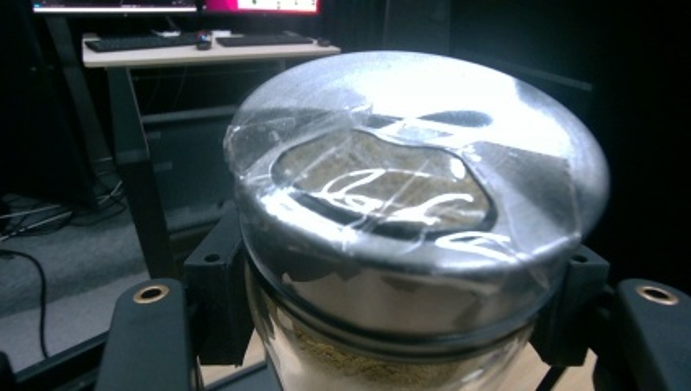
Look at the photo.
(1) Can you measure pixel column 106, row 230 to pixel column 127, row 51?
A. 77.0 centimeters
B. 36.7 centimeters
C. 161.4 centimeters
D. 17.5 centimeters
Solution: A
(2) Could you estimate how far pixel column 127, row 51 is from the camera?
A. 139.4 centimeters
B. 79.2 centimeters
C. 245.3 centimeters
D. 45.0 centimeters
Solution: A
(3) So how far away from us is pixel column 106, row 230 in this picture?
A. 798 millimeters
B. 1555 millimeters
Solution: B
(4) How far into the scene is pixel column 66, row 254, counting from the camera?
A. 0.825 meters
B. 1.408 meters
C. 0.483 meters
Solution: B
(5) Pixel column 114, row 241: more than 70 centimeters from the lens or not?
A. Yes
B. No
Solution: A
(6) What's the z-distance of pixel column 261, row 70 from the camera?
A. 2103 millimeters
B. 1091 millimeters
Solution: A
